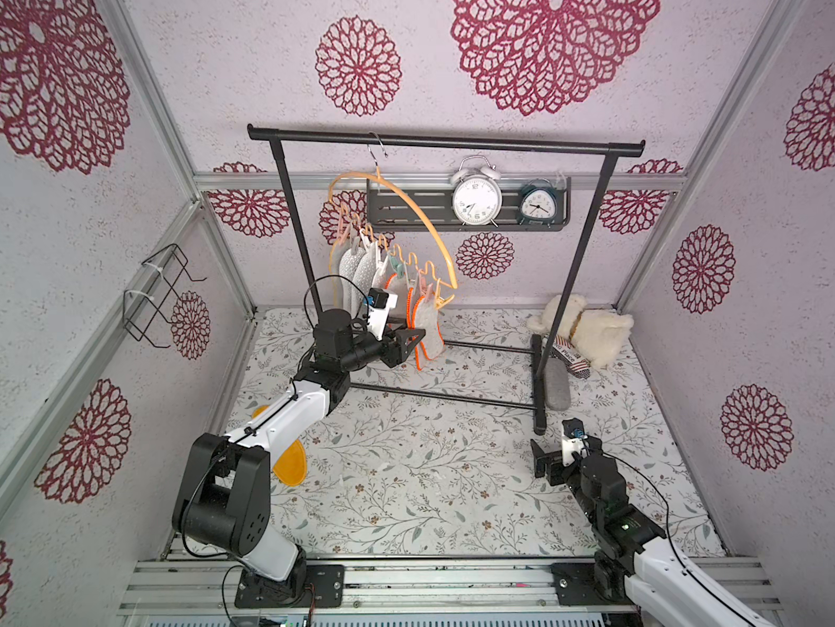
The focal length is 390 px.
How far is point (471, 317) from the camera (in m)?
1.221
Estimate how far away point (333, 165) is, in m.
0.934
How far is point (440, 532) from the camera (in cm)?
82.1
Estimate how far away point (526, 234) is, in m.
1.100
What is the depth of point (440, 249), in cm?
64.3
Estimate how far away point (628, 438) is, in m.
0.957
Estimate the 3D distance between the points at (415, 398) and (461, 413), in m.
0.125
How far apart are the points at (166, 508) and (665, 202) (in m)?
1.221
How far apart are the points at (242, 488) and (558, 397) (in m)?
0.784
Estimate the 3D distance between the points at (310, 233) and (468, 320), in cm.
52.3
